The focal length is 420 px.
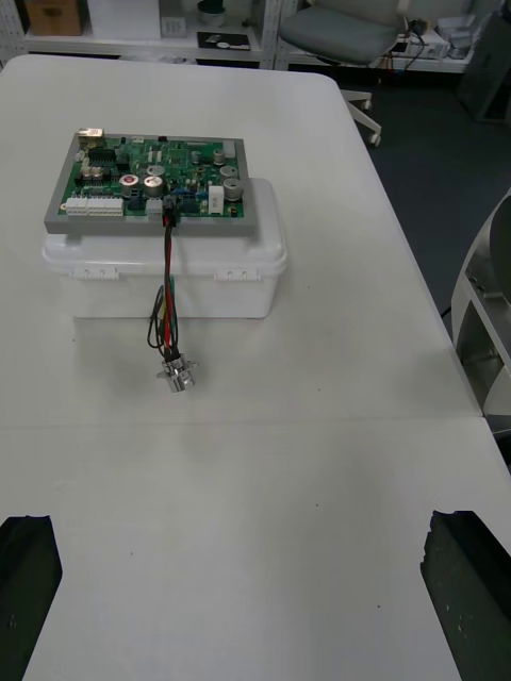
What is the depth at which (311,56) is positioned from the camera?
2630 millimetres

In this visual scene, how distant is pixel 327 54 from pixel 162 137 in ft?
6.18

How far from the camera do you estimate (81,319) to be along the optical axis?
0.49m

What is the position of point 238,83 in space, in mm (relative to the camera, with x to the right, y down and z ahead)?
(-29, -582, 942)

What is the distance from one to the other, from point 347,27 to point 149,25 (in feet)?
3.77

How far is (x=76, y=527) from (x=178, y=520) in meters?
0.09

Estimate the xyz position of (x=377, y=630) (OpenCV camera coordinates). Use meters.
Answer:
(0.101, 0.236, 0.333)

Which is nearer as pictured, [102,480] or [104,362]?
[102,480]

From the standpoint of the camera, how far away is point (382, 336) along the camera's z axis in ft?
1.72

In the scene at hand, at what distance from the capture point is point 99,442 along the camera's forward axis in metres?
0.41

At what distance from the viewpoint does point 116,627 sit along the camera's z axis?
0.32 metres

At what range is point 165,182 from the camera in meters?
0.42

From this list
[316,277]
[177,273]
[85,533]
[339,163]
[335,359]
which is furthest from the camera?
[339,163]

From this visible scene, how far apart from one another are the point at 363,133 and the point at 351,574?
247.9cm

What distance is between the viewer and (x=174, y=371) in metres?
0.41

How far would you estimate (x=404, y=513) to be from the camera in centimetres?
39.2

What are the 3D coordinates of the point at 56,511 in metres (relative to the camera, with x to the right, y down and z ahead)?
(-0.171, 0.152, 0.364)

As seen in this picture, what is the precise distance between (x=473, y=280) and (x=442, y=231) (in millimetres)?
1591

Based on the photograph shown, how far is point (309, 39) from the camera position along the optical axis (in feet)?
6.29

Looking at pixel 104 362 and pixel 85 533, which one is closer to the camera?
pixel 85 533

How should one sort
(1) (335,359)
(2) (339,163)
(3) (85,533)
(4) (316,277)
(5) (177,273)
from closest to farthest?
(3) (85,533) → (5) (177,273) → (1) (335,359) → (4) (316,277) → (2) (339,163)

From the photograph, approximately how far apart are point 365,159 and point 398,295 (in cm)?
36.3

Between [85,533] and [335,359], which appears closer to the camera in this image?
[85,533]
